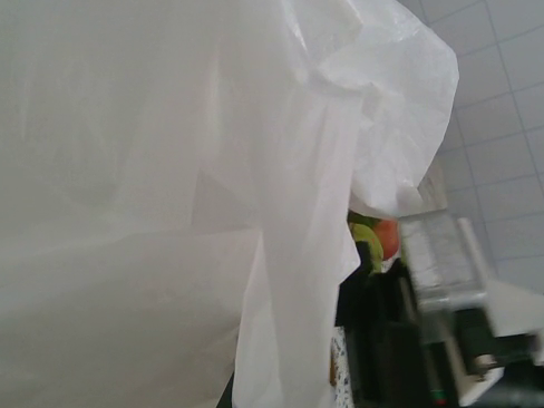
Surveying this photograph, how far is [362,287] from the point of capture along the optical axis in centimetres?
24.0

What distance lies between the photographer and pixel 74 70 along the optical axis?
0.256 metres

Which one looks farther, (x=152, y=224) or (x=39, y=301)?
(x=152, y=224)

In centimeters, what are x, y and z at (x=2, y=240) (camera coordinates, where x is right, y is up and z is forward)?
(-13.4, -1.8, 21.5)

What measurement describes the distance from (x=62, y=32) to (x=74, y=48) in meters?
0.010

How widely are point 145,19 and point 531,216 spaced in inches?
25.69

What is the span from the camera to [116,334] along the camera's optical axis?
0.242 m

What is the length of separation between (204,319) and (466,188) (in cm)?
59.3

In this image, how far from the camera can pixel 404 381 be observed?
194 millimetres

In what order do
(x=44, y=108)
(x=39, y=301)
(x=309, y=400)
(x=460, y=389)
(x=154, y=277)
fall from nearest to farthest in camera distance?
(x=309, y=400), (x=460, y=389), (x=39, y=301), (x=44, y=108), (x=154, y=277)

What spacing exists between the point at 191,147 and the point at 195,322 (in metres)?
0.115

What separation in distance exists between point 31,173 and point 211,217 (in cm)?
11.4

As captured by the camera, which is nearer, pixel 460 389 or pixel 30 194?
pixel 460 389

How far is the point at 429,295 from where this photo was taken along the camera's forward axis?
15.7cm

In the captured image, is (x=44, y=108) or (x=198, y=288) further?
(x=198, y=288)

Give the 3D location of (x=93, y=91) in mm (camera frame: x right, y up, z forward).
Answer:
(-108, 68, 262)

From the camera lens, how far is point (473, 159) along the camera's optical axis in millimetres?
715

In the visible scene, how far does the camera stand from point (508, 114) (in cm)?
67.0

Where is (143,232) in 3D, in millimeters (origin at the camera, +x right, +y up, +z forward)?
(-80, -18, 270)

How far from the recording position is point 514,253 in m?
0.722

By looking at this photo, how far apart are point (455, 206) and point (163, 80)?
0.605 m

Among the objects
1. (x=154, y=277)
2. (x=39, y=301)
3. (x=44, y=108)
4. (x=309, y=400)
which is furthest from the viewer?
(x=154, y=277)

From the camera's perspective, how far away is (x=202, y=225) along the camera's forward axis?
11.73 inches
